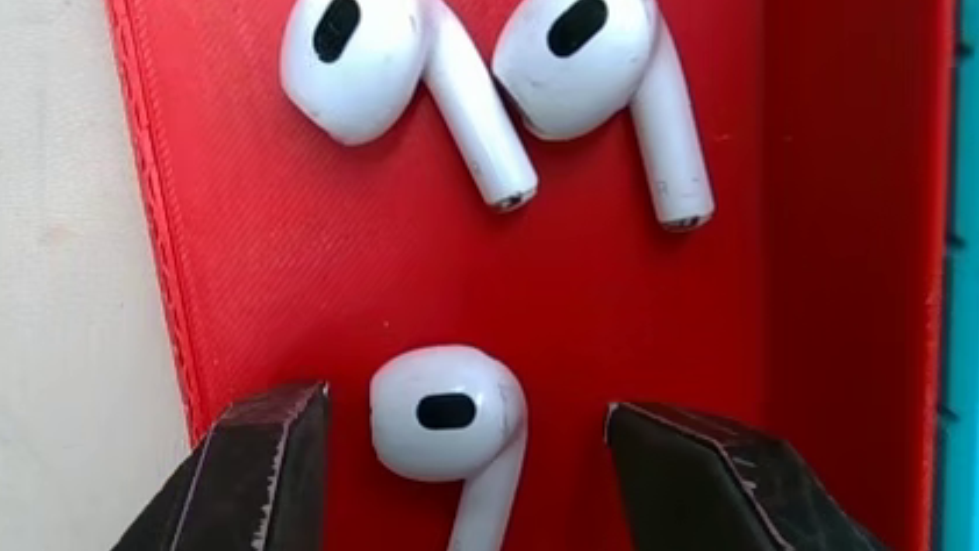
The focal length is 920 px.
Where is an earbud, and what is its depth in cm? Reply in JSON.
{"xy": [445, 401], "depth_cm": 9.5}
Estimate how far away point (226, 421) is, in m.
0.094
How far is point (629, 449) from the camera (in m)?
0.104
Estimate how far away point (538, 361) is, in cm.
10.6
